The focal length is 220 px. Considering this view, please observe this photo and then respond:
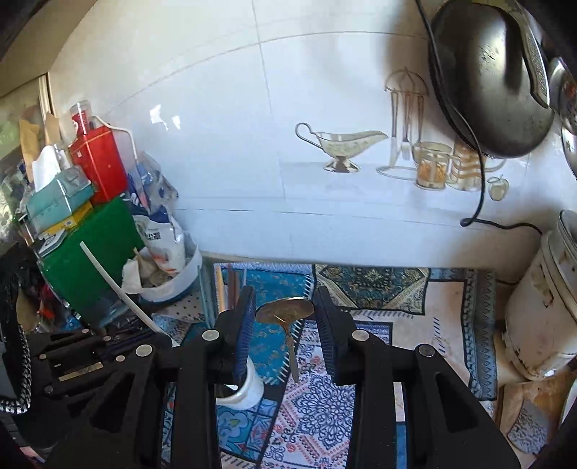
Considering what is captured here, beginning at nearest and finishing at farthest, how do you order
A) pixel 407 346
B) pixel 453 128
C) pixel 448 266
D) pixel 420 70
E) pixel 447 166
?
pixel 420 70
pixel 453 128
pixel 447 166
pixel 407 346
pixel 448 266

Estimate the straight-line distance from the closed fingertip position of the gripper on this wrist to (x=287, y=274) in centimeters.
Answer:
35.1

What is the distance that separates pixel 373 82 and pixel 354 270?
327 mm

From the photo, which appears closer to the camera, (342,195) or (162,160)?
(342,195)

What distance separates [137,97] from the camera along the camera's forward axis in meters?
0.317

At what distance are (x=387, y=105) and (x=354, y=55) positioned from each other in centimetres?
8.1

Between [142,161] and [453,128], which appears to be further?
[142,161]

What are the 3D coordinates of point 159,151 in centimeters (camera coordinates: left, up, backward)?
(25.8, 18.3, -39.2)

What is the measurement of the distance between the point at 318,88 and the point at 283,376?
0.445 m

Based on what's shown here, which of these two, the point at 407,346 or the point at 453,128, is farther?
the point at 407,346

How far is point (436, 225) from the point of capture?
0.316m

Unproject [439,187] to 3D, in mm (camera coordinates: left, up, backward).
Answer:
(-244, 79, -276)

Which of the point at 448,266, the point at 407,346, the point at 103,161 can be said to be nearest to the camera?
the point at 407,346

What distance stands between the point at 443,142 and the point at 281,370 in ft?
1.446

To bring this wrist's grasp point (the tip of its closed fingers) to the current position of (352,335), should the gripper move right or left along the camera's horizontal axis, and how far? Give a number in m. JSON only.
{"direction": "right", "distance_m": 0.026}

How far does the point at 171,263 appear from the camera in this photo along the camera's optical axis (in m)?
0.402

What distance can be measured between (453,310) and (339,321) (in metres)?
0.432

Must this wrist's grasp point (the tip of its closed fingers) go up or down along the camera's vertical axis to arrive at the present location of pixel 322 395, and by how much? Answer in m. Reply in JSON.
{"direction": "down", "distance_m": 0.215}

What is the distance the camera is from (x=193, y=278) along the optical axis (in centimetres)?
44.5

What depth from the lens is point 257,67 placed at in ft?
0.819

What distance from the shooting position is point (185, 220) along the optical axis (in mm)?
499

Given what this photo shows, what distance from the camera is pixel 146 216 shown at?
36.6cm

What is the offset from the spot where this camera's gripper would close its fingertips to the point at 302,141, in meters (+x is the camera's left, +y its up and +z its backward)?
(-0.029, 0.181, -0.181)

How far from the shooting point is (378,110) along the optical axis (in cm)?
24.4

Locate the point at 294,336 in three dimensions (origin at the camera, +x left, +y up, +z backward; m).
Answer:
(-0.023, -0.182, -0.384)

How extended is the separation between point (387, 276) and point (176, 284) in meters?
0.415

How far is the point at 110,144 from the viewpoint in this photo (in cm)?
39.4
